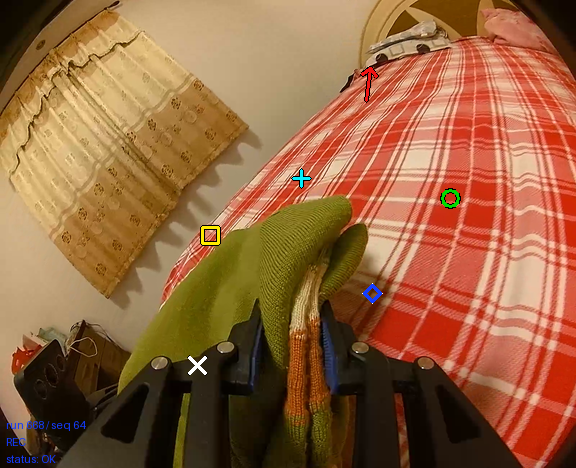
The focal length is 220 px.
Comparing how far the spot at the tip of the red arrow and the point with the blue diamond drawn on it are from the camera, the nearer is the point with the blue diamond drawn on it.
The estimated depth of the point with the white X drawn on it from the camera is 6.6 cm.
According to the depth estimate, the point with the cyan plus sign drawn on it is 44.0 cm from the camera.
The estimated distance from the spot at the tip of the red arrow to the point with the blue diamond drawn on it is 136.2 cm.
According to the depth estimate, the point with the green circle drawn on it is 18.2 cm from the camera.
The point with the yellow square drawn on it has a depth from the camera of 55.5 cm.
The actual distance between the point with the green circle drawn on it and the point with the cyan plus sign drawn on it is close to 31.0 cm.
